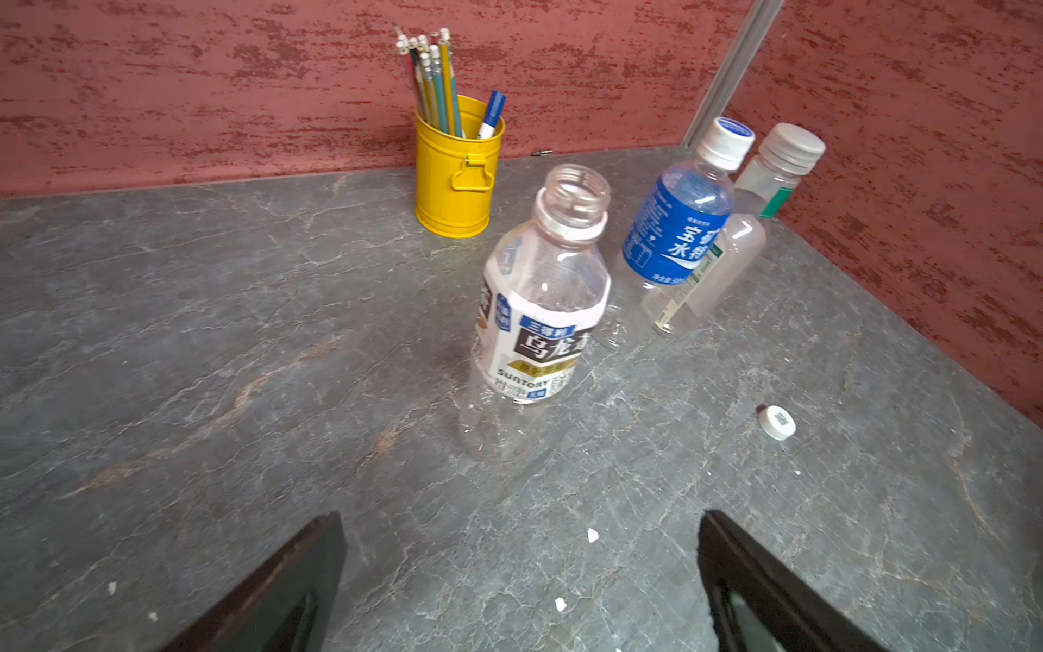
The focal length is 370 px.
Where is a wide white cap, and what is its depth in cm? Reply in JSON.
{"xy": [791, 148], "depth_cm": 27.7}
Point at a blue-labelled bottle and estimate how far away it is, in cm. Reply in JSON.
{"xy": [679, 223], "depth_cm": 27.6}
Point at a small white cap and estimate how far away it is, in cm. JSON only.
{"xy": [729, 139], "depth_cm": 24.6}
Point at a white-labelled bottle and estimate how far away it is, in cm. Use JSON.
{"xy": [545, 290], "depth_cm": 16.3}
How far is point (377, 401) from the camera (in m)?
0.299
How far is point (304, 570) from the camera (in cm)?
7.6
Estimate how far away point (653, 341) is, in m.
0.407
